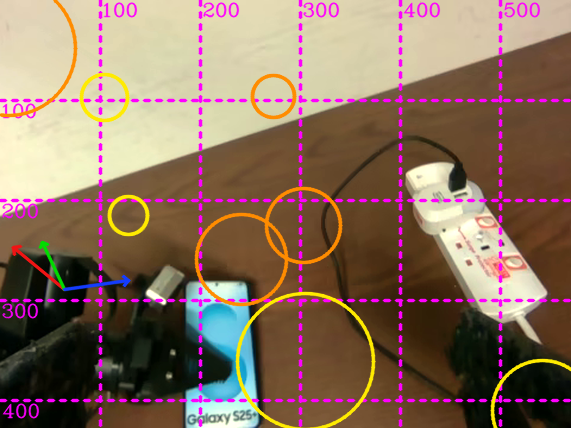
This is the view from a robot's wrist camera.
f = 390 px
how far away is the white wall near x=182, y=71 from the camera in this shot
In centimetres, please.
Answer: 58
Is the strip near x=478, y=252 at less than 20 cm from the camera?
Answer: No.
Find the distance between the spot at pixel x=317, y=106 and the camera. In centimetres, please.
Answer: 66
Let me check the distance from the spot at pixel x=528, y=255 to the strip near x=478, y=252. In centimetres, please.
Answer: 6
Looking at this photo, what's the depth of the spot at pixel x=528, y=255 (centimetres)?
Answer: 43
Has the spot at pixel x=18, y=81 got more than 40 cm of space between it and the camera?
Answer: Yes.
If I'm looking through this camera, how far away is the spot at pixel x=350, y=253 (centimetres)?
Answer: 48
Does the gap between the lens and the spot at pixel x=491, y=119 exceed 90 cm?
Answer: No.
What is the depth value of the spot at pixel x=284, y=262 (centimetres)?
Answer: 50
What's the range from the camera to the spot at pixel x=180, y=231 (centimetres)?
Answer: 58
